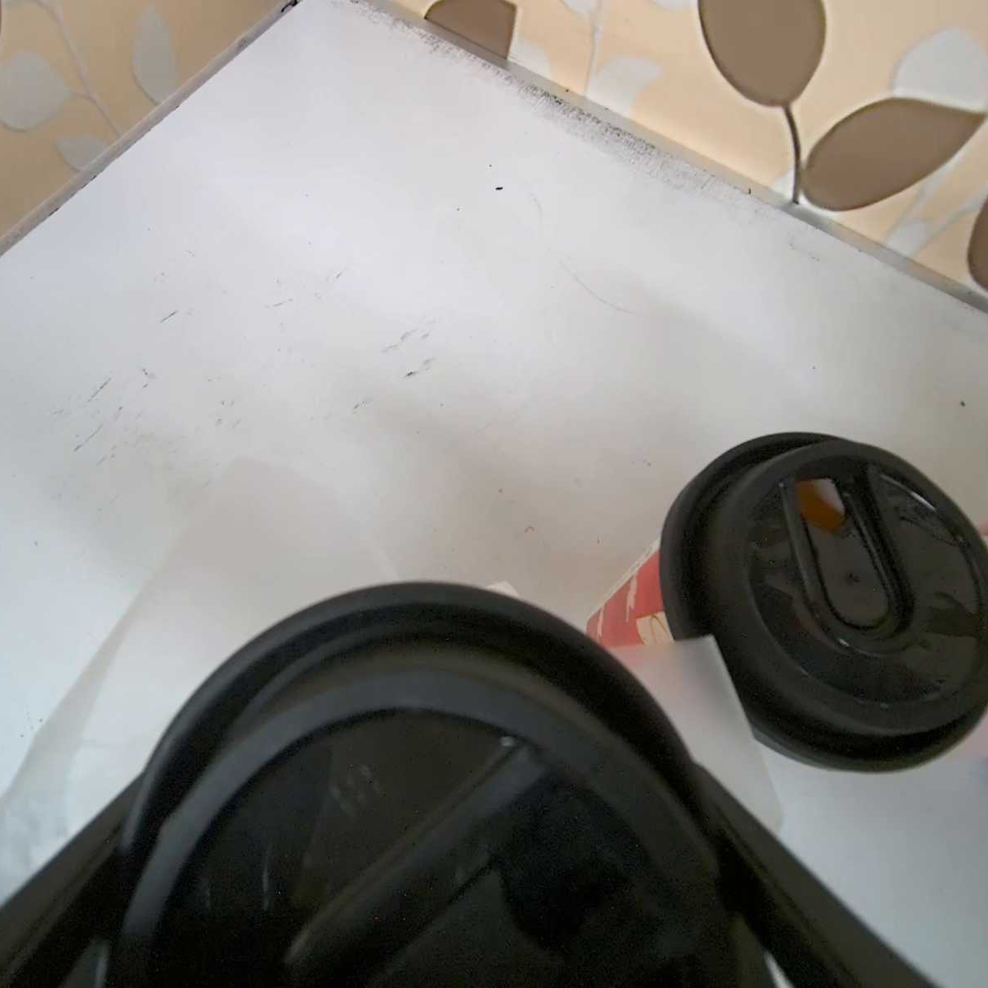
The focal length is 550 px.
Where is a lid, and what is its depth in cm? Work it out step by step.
Location: (836, 574)
Edge pixels: (736, 685), (952, 504)
Span in pixels = √((952 - 736)² + (685 - 504)²) = 282 px
Real span ≈ 7.7 cm
Depth = focal length · real span / span in pixels = 550 · 7.7 / 282 = 15.0 cm
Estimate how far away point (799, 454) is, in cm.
15.8
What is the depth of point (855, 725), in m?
0.136
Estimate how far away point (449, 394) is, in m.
0.373
